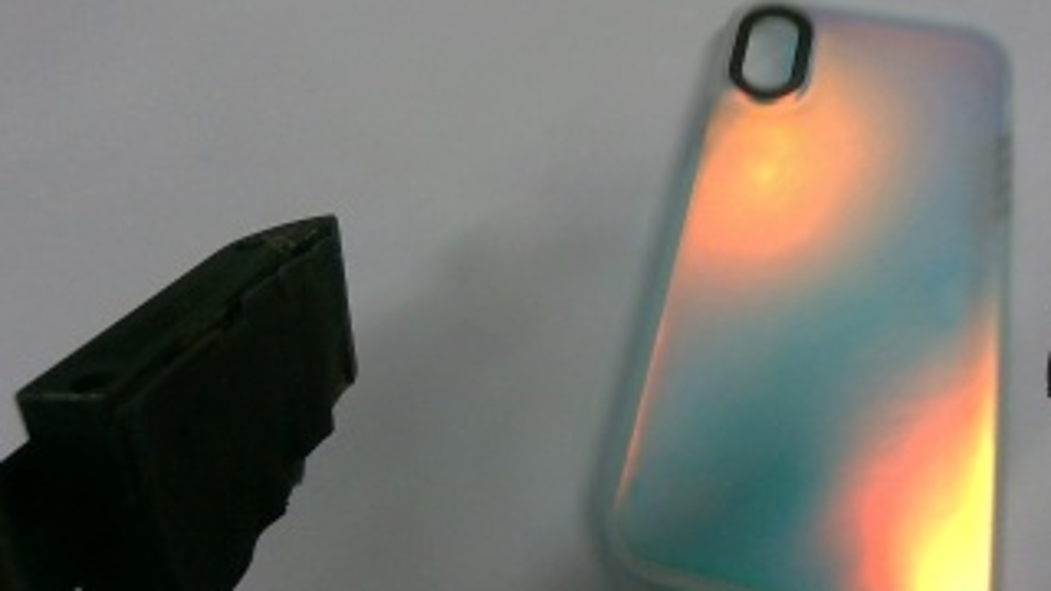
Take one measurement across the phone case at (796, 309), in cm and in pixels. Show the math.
Real size: about 8.0 cm
Endpoints: (650, 304), (1001, 318)
Size in pixels = sqrt((1001 - 650)^2 + (318 - 304)^2) = 351 px
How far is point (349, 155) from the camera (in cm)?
18.9
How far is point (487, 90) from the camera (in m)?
0.197
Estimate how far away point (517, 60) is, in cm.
20.1
